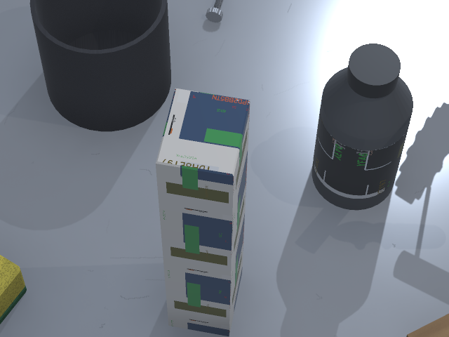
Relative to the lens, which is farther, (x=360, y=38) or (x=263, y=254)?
(x=360, y=38)

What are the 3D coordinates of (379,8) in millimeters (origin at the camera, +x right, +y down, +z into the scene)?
(113, -117, 853)

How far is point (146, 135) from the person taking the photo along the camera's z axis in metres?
0.794

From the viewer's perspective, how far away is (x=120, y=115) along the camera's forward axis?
781 mm

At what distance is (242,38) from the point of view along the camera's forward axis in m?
0.838

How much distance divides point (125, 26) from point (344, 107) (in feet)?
0.686

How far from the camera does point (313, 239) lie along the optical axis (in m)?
0.754

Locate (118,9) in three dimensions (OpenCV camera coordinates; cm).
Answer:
(-7.4, -11.0, 81.5)

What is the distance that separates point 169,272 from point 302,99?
20.5 cm

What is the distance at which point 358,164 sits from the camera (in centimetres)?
71.7

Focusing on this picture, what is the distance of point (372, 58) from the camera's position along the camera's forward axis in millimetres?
677

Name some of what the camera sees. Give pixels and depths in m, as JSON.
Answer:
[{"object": "bottle", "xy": [362, 129], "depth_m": 0.690}]

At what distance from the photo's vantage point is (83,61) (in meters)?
0.729

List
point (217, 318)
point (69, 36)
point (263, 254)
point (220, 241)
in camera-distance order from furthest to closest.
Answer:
point (69, 36) → point (263, 254) → point (217, 318) → point (220, 241)

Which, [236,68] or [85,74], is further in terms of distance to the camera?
[236,68]

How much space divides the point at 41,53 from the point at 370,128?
0.223 metres

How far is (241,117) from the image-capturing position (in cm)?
57.2

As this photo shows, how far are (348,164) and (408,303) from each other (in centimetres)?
9.5
